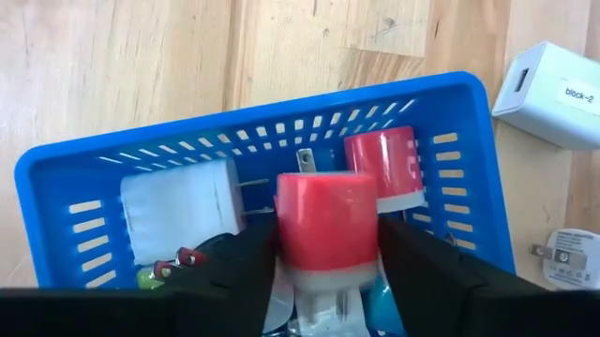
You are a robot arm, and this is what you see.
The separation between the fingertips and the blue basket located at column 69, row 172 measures 9.1 cm.
